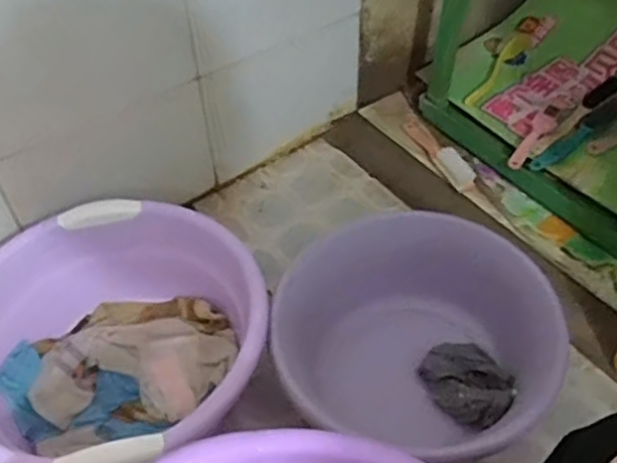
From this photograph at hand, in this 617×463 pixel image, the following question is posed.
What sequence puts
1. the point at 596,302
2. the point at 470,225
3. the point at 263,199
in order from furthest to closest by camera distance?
the point at 263,199
the point at 596,302
the point at 470,225

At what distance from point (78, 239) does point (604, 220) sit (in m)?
0.788

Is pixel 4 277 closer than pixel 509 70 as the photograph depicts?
Yes

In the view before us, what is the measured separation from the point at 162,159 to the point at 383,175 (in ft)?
1.292

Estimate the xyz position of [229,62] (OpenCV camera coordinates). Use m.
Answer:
(-0.131, -0.281, 1.132)

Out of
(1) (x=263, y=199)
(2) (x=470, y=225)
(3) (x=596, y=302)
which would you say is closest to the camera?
(2) (x=470, y=225)

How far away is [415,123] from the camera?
4.036ft

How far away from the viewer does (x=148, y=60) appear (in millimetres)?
1018

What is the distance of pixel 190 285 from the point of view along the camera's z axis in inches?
38.30

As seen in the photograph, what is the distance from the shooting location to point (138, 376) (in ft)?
2.989

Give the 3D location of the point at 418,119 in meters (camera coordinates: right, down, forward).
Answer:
(0.201, -0.206, 1.234)

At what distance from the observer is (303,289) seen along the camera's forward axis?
102.7 cm

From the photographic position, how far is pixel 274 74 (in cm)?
118.9

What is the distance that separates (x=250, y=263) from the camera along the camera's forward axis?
0.867m

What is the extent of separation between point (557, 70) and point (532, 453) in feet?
2.326

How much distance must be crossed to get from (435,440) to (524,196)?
0.421 m

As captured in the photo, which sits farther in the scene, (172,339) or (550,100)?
(550,100)

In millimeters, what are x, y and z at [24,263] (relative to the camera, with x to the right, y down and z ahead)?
(-394, 44, 952)

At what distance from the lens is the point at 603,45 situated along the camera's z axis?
126.2cm

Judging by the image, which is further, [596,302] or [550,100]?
[550,100]

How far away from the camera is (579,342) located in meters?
0.929

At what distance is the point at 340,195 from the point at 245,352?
467mm

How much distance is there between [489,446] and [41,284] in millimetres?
644
